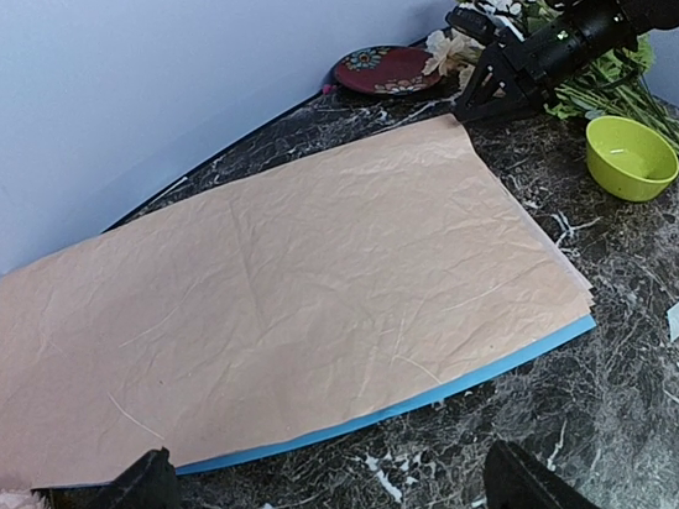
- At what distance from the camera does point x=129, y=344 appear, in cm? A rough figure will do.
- 32 cm.
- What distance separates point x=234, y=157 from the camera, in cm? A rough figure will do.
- 49 cm.
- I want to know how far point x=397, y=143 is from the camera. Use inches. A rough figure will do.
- 17 in.
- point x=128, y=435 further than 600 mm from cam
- No.
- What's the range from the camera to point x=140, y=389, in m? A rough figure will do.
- 0.29 m.
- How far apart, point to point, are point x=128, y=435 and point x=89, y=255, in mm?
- 205 mm.
